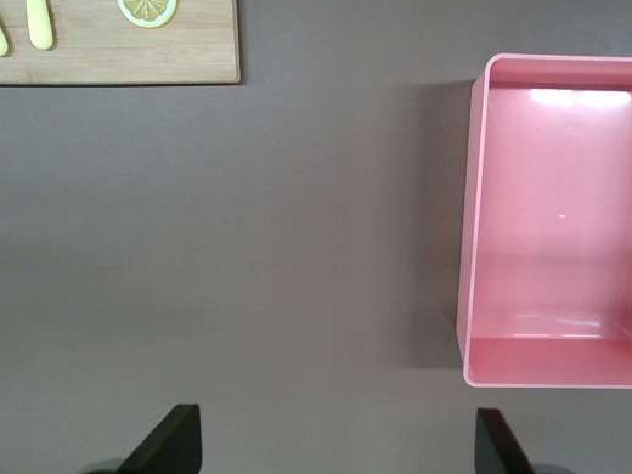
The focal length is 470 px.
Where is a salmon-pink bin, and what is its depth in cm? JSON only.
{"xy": [604, 158], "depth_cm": 52.6}
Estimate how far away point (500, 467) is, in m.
0.118
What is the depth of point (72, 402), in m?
0.590
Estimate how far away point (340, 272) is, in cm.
55.3
